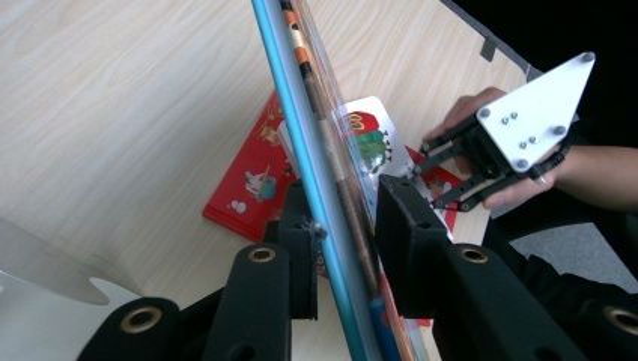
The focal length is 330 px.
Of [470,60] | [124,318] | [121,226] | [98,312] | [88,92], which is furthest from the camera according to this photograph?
[470,60]

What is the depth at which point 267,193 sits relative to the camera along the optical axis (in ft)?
0.998

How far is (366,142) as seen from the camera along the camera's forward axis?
0.344 m

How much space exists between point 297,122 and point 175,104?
268 mm

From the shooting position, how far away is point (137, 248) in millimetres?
263

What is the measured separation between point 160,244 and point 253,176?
97mm

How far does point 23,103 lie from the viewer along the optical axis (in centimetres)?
26.6

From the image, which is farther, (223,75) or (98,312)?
(223,75)

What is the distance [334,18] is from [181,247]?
328mm

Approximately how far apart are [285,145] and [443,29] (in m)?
0.333

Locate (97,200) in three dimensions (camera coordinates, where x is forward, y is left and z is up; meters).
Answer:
(0.263, 0.179, -0.017)

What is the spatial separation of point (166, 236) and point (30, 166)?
117 mm

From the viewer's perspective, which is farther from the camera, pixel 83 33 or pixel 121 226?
pixel 83 33

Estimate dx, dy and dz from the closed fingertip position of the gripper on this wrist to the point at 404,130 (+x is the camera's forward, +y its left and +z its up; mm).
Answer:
(286, -95, 68)

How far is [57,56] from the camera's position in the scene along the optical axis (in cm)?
28.6

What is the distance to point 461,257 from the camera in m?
0.068

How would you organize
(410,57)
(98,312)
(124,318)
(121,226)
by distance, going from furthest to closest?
(410,57), (121,226), (98,312), (124,318)

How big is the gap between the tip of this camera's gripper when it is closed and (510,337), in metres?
0.069

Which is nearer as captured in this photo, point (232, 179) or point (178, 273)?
point (178, 273)

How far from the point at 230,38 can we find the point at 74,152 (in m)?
0.190

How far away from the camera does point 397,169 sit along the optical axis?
0.347m

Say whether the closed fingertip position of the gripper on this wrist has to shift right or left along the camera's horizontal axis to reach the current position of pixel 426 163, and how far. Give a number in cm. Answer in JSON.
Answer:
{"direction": "right", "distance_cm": 9.2}

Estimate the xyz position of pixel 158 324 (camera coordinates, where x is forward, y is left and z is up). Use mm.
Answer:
(53, 26, -24)

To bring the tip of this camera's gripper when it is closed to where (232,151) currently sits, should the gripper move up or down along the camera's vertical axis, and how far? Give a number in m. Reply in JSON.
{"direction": "up", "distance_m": 0.035}

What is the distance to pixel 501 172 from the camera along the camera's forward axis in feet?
0.906

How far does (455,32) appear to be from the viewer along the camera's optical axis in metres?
0.490

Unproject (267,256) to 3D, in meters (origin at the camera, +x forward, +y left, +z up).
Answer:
(0.071, 0.011, -0.017)
